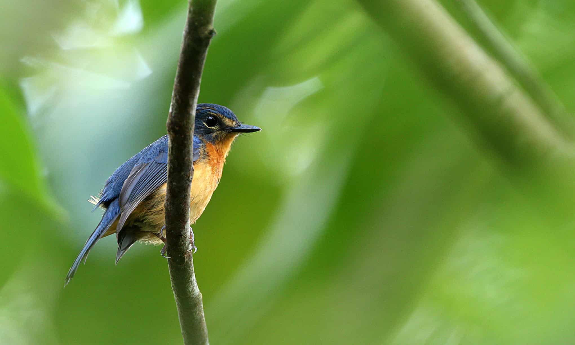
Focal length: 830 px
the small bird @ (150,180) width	44 millimetres
